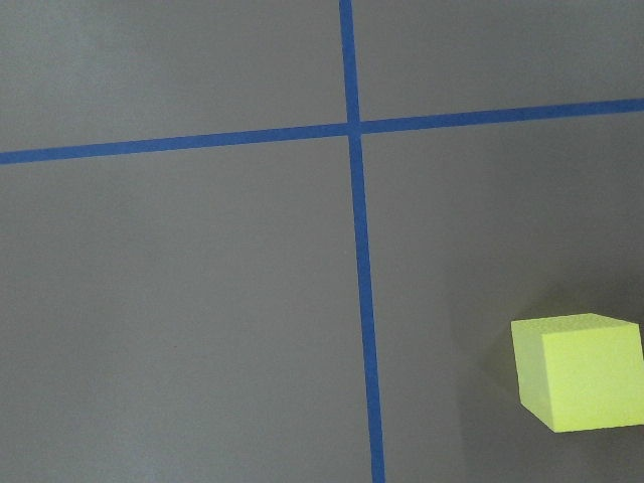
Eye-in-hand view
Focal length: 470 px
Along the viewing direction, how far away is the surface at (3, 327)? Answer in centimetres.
Roughly 38.3 cm.
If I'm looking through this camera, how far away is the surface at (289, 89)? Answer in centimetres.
Somewhere near 37.2 cm.
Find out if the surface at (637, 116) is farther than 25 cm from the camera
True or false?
true
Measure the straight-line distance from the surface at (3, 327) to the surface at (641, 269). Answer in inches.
Looks like 19.9 in.
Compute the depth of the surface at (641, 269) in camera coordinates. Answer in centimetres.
Its depth is about 34.9 cm.
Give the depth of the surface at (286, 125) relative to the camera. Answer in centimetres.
It's roughly 37.2 cm from the lens.
